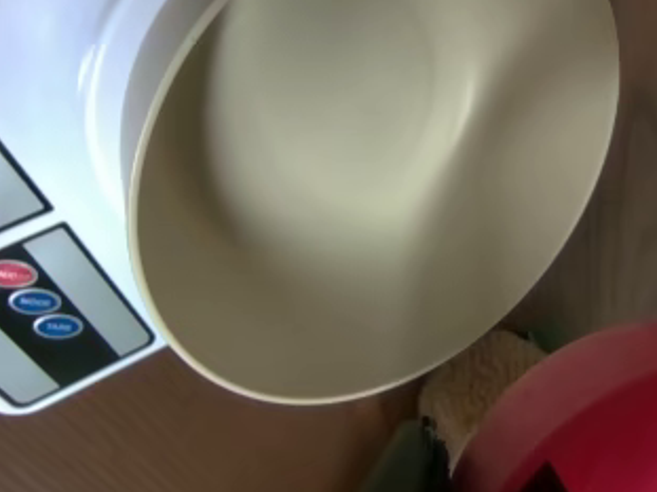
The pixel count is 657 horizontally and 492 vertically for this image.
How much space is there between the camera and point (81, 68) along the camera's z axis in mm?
225

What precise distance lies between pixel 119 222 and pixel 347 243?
83 millimetres

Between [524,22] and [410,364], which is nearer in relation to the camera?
[524,22]

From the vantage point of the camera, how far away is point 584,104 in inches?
9.17

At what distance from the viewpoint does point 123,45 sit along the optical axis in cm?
21.3

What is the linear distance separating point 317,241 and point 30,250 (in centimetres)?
9.7

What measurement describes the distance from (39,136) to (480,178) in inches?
6.10

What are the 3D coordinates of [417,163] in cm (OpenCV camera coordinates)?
(3.7, -3.4, 28.3)

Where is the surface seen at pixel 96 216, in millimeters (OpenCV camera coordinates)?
(-77, -11, 257)

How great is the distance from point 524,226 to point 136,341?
0.522 ft

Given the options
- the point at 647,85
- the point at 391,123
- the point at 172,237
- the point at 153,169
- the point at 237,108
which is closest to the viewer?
the point at 153,169

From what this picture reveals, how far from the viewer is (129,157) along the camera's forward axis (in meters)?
0.17

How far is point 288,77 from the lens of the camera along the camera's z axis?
24.2cm

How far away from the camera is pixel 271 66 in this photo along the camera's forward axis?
0.24 metres

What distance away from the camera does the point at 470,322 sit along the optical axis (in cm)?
25.8

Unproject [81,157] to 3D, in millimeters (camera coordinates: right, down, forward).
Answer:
(-77, -29, 242)

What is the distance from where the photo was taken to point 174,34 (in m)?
0.16

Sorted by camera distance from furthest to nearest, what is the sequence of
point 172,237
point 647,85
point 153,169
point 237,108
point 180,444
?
1. point 647,85
2. point 180,444
3. point 237,108
4. point 172,237
5. point 153,169

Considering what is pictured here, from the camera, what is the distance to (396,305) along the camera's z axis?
266 millimetres

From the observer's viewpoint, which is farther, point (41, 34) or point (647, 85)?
point (647, 85)

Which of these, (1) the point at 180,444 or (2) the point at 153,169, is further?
(1) the point at 180,444

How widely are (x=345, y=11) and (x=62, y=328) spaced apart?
154 mm

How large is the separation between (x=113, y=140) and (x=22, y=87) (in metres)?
0.03
